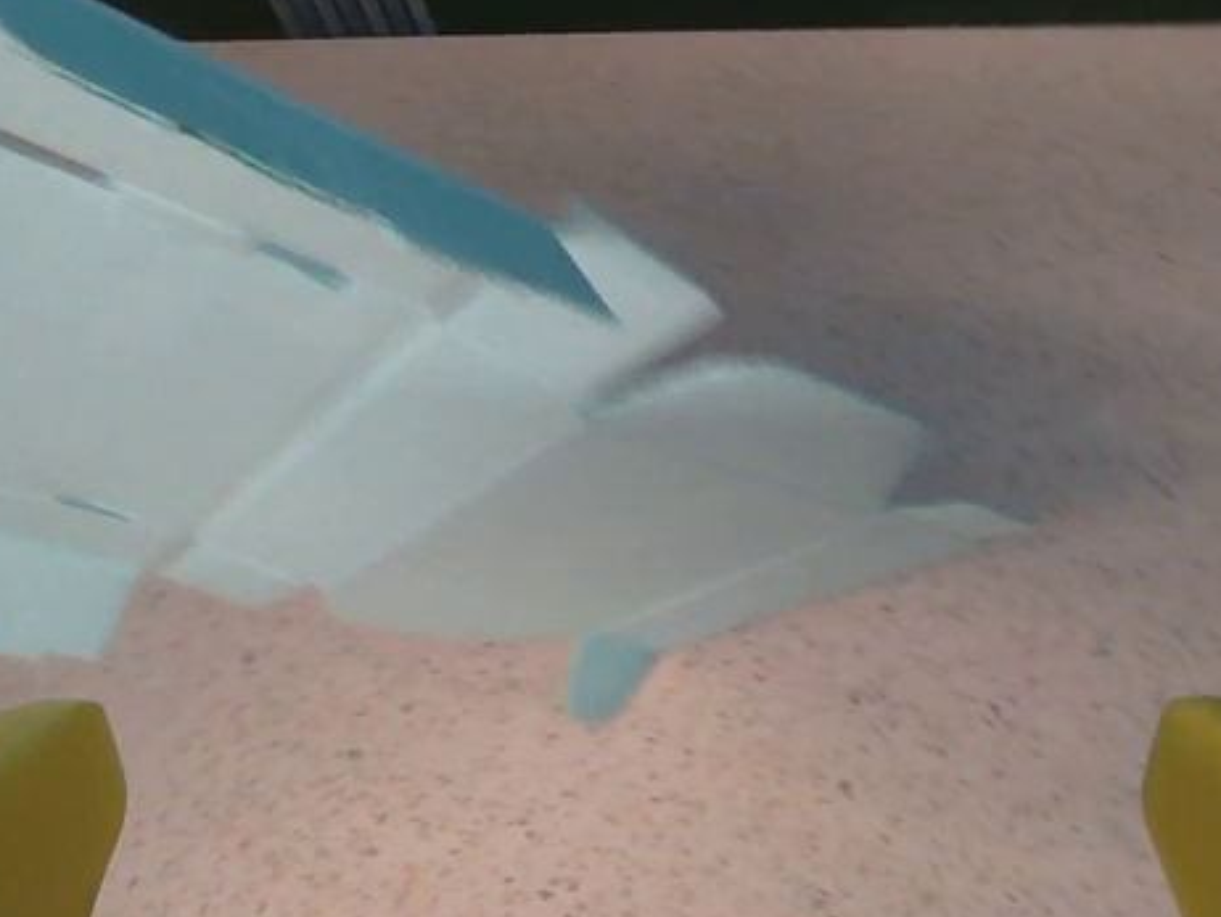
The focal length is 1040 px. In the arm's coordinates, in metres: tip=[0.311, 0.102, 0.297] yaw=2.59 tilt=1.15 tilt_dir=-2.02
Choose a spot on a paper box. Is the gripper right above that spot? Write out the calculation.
Paper box: pixel (162, 331)
Where the gripper would land: below the picture
Gap right in the picture ~ -0.107 m
Gap up in the picture ~ 0.109 m
Picture right, in the arm's axes = (cos(yaw), sin(yaw)) = (cos(2.59), sin(2.59)) = (-0.852, 0.524)
Picture up, in the arm's axes = (-sin(yaw), cos(yaw)) = (-0.524, -0.852)
Move = gap right * picture right + gap up * picture up = -0.107 * (-0.852, 0.524) + 0.109 * (-0.524, -0.852) = (0.034, -0.149) m
Target = tip + move = (0.311, 0.102) + (0.034, -0.149) = (0.345, -0.047) m
Distance to move = sqrt(0.034**2 + (-0.149)**2) = 0.153 m
Lined up (within 0.02 m)? 0.153 >= 0.02, so no
